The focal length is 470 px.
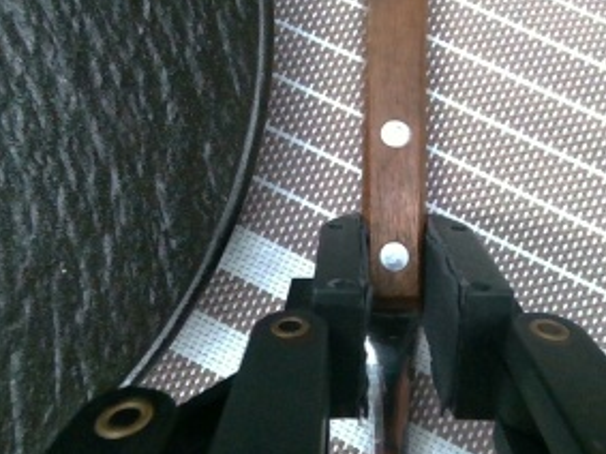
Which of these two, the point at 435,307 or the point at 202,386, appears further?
the point at 202,386

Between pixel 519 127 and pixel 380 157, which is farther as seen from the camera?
pixel 519 127

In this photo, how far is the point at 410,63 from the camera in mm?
87

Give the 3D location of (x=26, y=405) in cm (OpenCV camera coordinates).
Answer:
(-5.8, 3.8, 10.4)

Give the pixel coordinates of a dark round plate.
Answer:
(54,176)

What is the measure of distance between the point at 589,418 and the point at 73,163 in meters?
0.11

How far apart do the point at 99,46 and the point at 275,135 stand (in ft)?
0.15

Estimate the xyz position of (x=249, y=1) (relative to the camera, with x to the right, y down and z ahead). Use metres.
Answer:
(-0.011, -0.049, 0.100)

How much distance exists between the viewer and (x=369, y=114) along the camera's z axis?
0.09 metres

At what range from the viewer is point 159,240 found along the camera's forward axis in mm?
102

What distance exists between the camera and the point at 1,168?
117 millimetres

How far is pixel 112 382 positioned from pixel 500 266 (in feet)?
0.29

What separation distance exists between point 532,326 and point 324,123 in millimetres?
73

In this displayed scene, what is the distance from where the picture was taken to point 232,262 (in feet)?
0.39

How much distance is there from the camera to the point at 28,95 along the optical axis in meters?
0.12

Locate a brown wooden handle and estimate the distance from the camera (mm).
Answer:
[397, 80], 87 mm

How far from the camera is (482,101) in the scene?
11.3 centimetres

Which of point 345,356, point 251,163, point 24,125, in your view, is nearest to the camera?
point 345,356

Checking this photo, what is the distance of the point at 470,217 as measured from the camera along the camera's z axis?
0.11 meters
